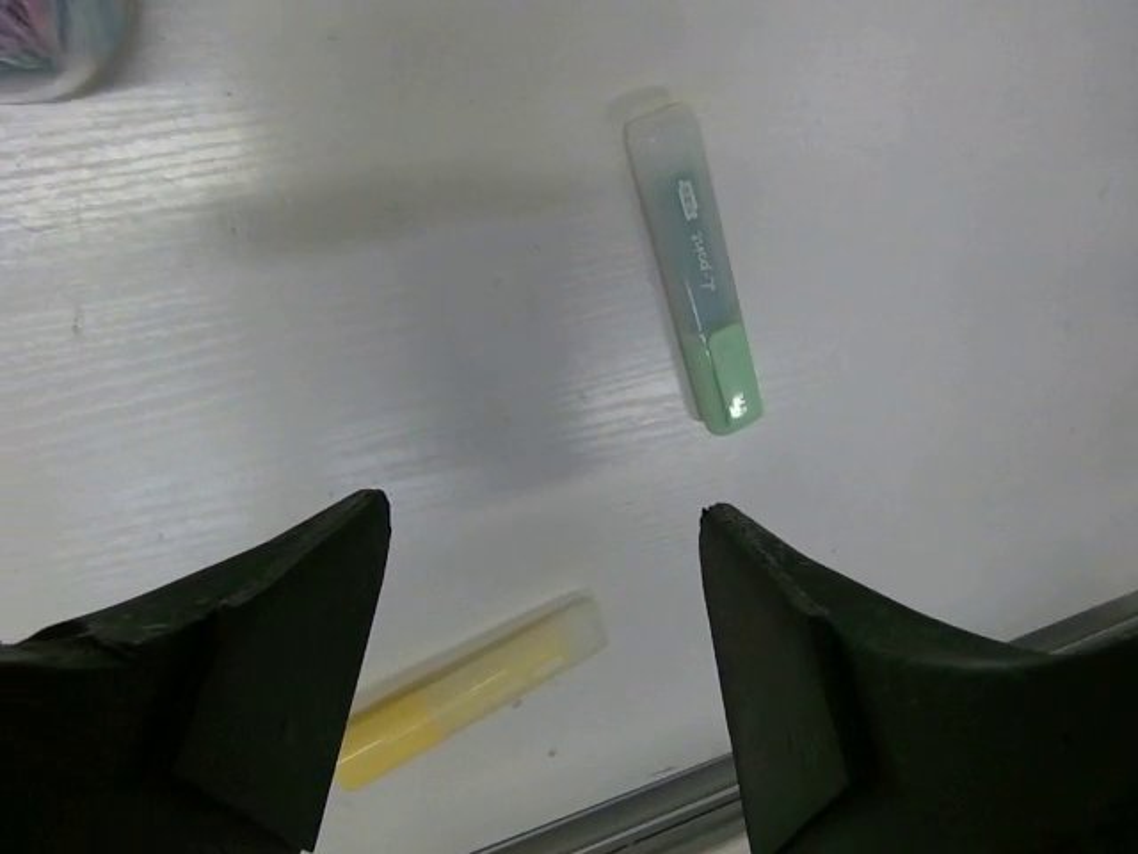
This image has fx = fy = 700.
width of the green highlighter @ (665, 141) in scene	2.4 cm
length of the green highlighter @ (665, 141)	11.5 cm
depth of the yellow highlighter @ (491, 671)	27.6 cm
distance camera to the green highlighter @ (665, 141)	22.3 cm
